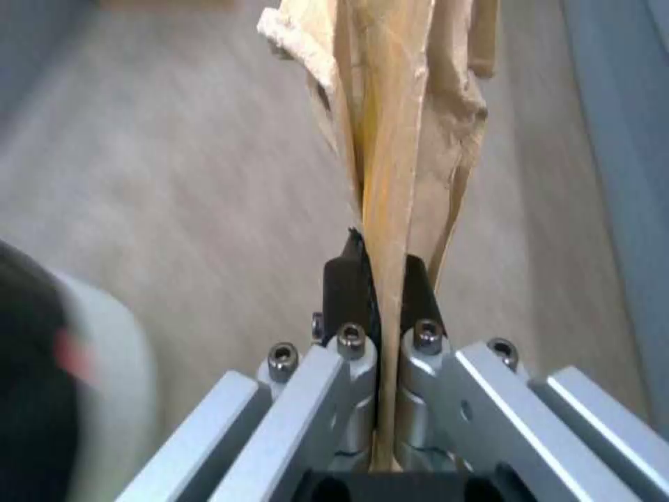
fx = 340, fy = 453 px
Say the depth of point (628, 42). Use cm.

About 47.8 cm.

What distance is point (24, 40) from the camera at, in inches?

30.6 in or so.

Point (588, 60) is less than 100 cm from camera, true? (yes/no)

Yes

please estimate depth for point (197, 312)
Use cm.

Around 52.9 cm.

